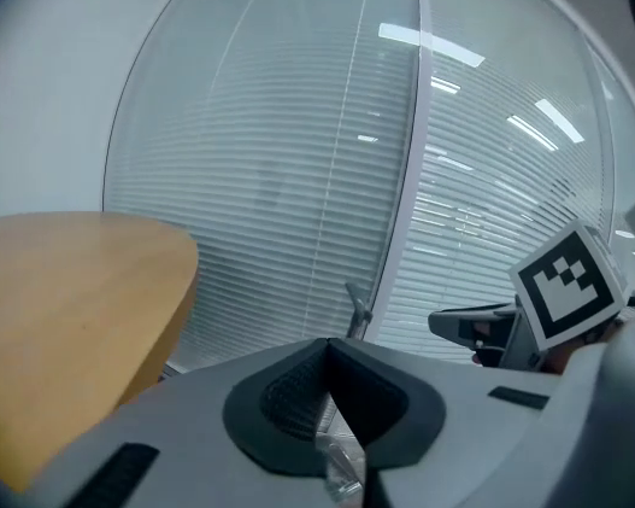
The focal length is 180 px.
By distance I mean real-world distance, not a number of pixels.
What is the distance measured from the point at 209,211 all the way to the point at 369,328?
509mm

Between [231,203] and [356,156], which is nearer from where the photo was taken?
[356,156]

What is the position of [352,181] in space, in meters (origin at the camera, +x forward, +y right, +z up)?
(0.375, 0.075, 0.157)

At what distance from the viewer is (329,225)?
1.325 feet

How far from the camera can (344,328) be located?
18.12 inches

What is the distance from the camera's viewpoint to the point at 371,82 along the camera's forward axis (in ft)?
1.023

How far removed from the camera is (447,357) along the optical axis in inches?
17.23

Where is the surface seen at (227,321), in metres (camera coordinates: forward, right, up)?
(0.515, -0.277, -0.206)

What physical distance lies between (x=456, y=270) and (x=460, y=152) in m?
0.284

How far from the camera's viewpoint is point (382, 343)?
0.448 m

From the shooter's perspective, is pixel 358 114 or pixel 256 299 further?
pixel 256 299

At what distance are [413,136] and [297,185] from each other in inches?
10.84

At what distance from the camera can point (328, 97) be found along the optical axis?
1.095 feet

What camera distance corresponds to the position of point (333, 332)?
0.468 meters

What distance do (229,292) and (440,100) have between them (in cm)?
72.7

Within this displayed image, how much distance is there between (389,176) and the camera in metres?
0.360

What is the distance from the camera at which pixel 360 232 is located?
1.305ft

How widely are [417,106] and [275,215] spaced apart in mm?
404

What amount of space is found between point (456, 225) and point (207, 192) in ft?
2.017

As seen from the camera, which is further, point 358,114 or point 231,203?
point 231,203

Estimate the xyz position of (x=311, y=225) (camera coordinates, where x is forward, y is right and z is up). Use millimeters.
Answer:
(409, -14, 65)
